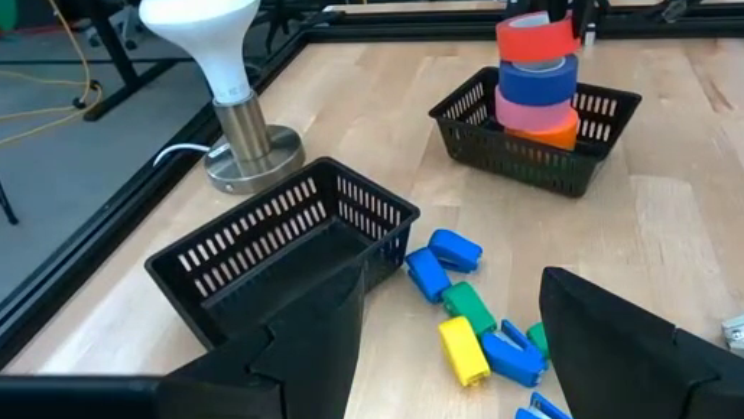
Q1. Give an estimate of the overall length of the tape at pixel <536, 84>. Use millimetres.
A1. 58 mm

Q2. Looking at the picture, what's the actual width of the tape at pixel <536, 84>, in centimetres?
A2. 3.1 cm

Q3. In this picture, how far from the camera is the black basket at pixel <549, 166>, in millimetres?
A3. 383 mm

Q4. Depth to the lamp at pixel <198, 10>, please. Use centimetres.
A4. 36.1 cm

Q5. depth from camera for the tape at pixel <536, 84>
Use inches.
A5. 14.3 in

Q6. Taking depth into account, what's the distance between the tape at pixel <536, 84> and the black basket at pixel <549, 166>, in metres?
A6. 0.068 m

